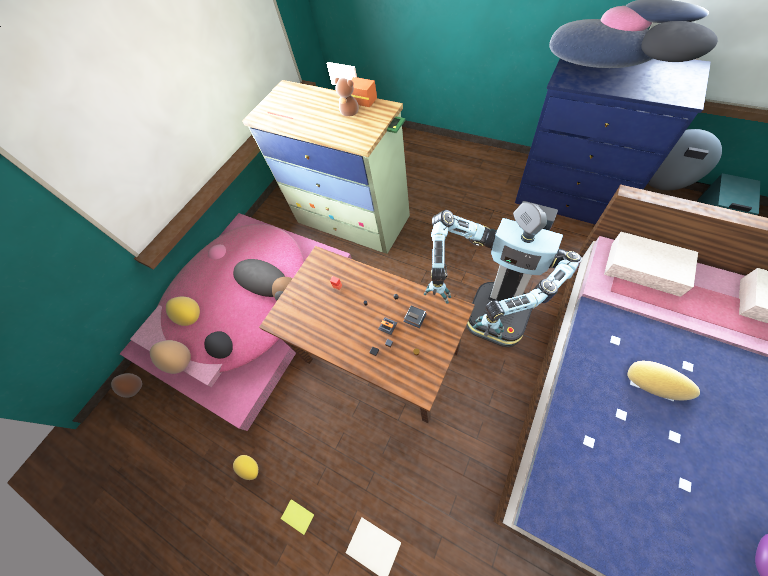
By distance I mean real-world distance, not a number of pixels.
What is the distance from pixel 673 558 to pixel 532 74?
3548 mm

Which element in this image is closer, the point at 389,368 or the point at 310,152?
the point at 389,368

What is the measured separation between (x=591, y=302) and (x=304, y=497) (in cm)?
239.7

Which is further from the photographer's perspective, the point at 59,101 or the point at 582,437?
the point at 59,101

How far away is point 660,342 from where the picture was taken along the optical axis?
2.16 meters

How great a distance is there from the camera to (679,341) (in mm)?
2147

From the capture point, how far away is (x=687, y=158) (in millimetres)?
2589

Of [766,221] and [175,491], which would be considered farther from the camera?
[175,491]

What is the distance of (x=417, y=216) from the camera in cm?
358.4

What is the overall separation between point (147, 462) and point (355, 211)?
2.59 meters

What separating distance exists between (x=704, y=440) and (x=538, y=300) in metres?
1.29

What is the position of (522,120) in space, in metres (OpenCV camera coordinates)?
(1.407, -1.702, 3.549)

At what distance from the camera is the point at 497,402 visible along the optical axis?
262.1 centimetres

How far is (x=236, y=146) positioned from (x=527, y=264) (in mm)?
2916

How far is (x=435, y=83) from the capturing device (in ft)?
11.98

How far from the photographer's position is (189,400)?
2925mm

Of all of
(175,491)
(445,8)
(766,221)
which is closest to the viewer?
(766,221)

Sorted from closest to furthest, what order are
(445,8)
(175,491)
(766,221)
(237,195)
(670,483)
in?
(670,483) < (766,221) < (175,491) < (445,8) < (237,195)

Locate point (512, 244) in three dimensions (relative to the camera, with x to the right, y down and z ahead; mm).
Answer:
(678, -230, 1843)

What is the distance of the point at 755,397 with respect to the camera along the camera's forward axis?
6.405 feet

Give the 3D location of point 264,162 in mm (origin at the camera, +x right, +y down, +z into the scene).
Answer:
(-1291, -1356, 3774)

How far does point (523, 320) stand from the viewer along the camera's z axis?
104.37 inches

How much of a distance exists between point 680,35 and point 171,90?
3.41 m
